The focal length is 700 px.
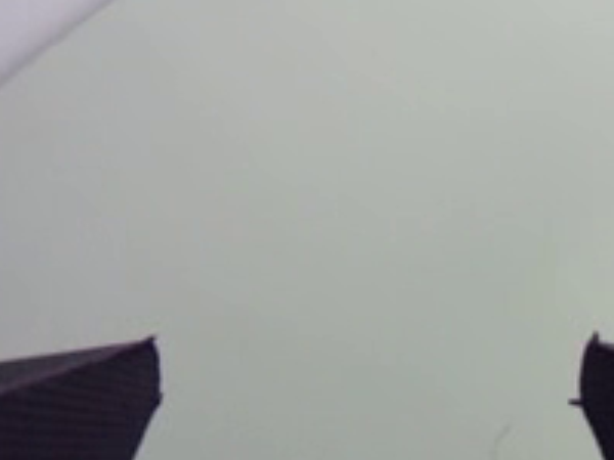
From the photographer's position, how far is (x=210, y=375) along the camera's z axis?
0.369 meters

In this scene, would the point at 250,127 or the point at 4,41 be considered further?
the point at 4,41

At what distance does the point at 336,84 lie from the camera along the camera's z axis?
470 mm

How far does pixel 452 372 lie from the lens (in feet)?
1.063

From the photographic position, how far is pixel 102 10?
64.7 centimetres

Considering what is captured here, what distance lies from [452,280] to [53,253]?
0.277 metres

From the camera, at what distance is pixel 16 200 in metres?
0.518

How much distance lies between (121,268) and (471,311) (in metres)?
0.223

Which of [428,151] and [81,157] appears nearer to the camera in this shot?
[428,151]

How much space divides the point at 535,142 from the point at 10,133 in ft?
1.452

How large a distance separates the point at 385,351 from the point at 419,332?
0.063 ft

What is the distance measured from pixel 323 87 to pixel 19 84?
329mm

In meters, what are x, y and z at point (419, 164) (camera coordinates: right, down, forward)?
(0.066, -0.039, 0.405)

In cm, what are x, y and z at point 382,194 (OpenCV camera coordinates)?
(4.3, -2.0, 40.0)

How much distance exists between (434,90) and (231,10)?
0.718ft

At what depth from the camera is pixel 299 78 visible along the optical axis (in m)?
0.486

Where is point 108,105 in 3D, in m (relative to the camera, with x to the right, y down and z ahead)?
(-0.162, -0.099, 0.547)

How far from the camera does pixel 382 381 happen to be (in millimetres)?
334

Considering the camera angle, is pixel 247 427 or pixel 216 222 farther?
pixel 216 222

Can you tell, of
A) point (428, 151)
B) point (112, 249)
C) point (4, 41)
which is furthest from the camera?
point (4, 41)

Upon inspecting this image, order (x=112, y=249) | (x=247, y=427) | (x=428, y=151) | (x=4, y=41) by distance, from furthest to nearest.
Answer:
(x=4, y=41)
(x=112, y=249)
(x=428, y=151)
(x=247, y=427)

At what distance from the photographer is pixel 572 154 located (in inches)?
14.59

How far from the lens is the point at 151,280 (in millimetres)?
422
